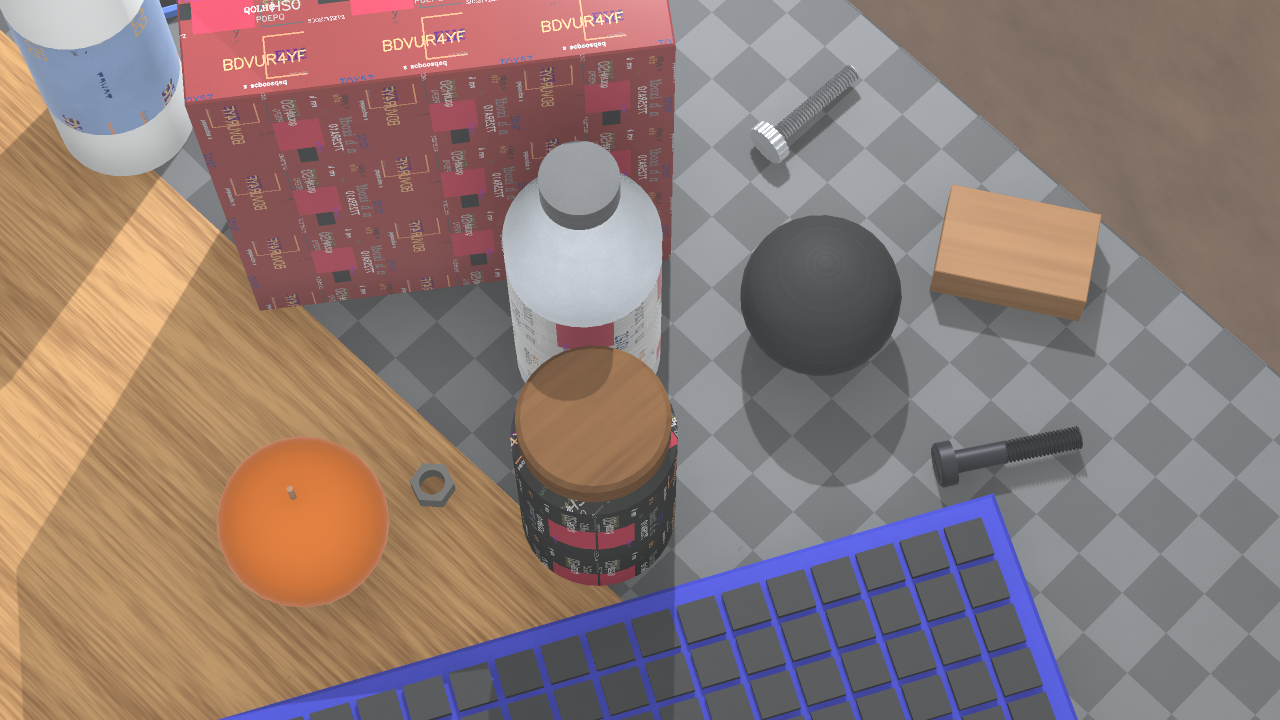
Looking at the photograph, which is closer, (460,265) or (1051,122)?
(460,265)

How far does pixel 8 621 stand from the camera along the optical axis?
103.5cm

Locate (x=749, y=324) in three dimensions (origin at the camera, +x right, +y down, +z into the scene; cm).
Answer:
(4.5, -1.5, 104.4)

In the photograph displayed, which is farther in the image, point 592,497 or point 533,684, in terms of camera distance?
point 533,684

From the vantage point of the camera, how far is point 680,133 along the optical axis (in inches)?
43.98

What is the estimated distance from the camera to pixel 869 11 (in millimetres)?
1612

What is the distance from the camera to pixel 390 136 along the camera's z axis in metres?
0.951

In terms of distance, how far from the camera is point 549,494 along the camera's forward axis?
3.109ft

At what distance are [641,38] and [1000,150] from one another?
10.01 inches

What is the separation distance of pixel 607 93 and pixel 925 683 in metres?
0.268

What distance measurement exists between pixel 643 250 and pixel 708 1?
0.729ft

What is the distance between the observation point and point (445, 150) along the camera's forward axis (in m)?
0.968

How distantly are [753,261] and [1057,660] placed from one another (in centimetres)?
20.4

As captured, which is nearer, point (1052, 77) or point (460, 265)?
point (460, 265)

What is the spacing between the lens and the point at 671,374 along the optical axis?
1075 mm

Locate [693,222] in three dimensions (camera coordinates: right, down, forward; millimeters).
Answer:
(23, -60, 1101)

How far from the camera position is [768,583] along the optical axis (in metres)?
1.024
